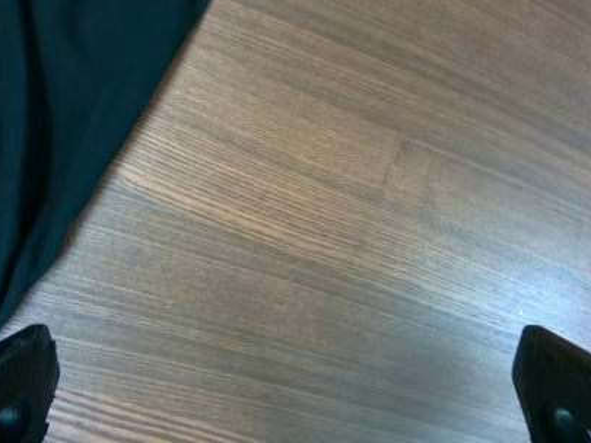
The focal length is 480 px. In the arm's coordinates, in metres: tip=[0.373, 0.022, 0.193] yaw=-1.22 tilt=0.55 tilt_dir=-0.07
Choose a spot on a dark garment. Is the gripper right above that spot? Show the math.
Dark garment: at (8, 25)
Going straight down, the gripper lands at: (207, 248)
Gap right in the picture ≈ -0.111 m
Gap up in the picture ≈ 0.124 m
Picture right, in the arm's axes = (cos(yaw), sin(yaw)) = (cos(-1.22), sin(-1.22)) = (0.344, -0.939)
Picture up, in the arm's axes = (-sin(yaw), cos(yaw)) = (0.939, 0.344)
Move = gap right × picture right + gap up × picture up = -0.111 × (0.344, -0.939) + 0.124 × (0.939, 0.344) = (0.078, 0.147) m
New position = tip + move = (0.373, 0.022) + (0.078, 0.147) = (0.451, 0.169) m
Distance to move = √(0.078² + 0.147²) = 0.166 m
Lined up (within 0.02 m)? 0.166 ≥ 0.02, so no
